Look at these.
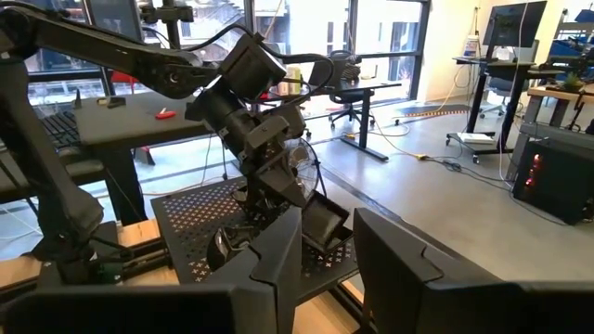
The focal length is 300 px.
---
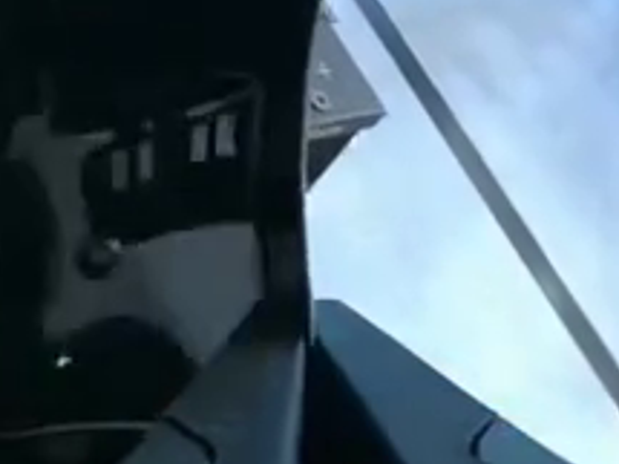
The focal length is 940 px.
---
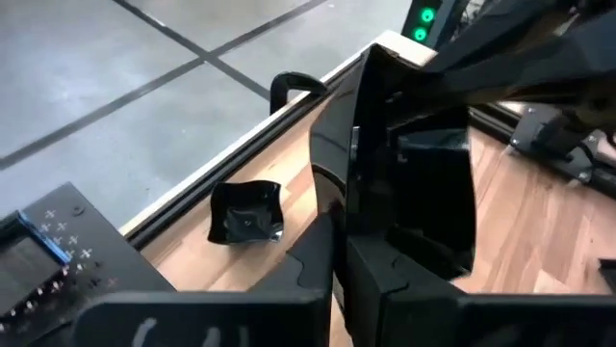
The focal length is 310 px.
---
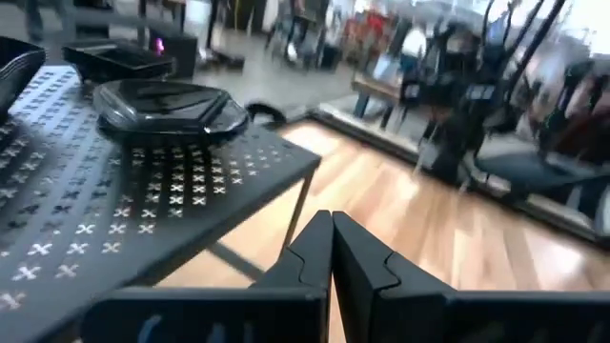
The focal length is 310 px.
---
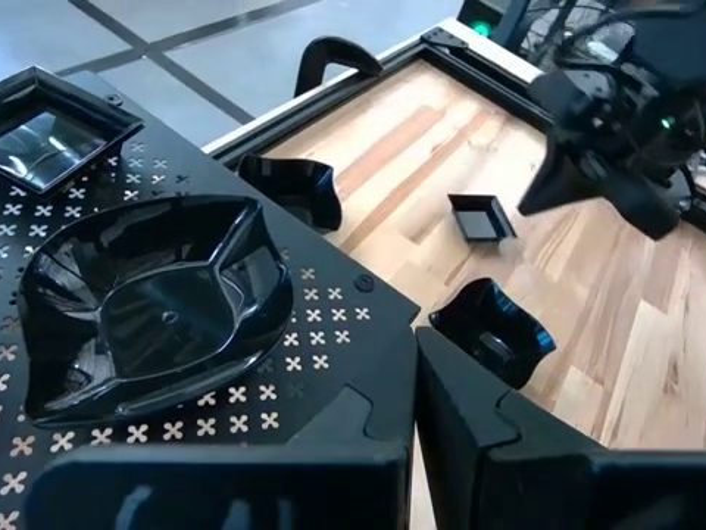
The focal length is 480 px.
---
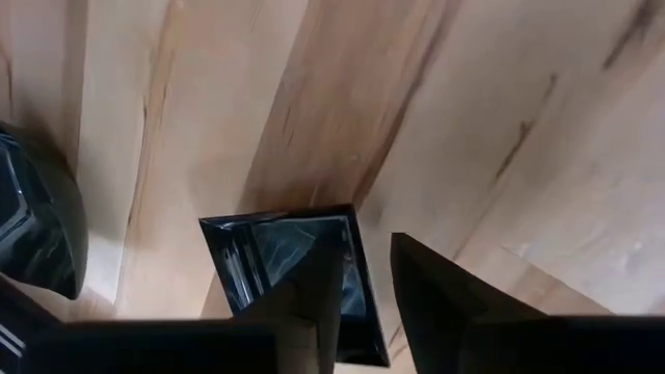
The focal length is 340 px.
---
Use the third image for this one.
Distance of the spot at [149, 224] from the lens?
about 0.4 meters
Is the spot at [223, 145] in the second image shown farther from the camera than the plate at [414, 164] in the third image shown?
nope
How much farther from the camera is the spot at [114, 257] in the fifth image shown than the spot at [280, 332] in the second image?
0.1 meters
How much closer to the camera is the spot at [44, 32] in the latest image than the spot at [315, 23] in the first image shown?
3.8 meters
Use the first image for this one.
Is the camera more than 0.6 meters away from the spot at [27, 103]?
nope
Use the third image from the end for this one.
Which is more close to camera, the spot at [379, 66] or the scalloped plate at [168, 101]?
the scalloped plate at [168, 101]
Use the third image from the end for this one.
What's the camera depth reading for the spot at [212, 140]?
about 0.2 meters
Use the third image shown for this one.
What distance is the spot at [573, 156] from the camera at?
about 0.5 meters
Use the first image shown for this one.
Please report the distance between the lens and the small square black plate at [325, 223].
about 0.4 meters
